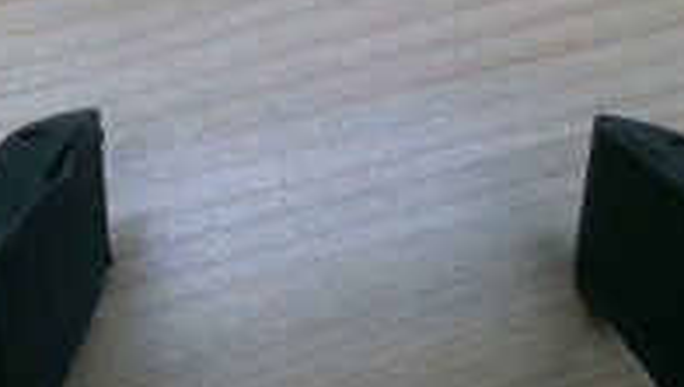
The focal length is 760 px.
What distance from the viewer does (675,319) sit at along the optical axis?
3.13 inches

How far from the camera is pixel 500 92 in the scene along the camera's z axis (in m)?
0.12

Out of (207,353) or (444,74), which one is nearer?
(207,353)

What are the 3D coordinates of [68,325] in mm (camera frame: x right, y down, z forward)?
(-29, 14, 79)

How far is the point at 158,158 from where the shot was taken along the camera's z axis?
0.373 feet

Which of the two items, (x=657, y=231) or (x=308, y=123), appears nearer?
(x=657, y=231)

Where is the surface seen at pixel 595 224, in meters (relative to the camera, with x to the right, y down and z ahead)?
(0.029, 0.003, 0.093)

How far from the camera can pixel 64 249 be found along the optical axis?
7.8 centimetres

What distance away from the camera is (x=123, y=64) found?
120 millimetres

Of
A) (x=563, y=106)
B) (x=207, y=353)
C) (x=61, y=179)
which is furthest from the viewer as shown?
(x=563, y=106)

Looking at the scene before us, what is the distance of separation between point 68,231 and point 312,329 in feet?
0.13

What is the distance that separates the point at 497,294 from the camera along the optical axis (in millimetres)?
110

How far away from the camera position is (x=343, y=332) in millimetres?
106

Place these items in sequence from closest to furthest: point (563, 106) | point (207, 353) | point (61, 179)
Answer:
point (61, 179), point (207, 353), point (563, 106)

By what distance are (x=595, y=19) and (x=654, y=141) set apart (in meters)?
0.05

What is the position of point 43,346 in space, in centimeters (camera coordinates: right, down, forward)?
(-2.9, 1.5, 7.3)

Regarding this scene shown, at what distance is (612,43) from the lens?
0.13 m

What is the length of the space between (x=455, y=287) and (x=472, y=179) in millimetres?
17

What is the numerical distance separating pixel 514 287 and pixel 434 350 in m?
0.01

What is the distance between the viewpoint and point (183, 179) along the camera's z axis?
0.11 meters

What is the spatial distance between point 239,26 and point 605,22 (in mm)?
63

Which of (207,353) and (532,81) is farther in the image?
(532,81)

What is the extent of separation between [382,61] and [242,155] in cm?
2.9
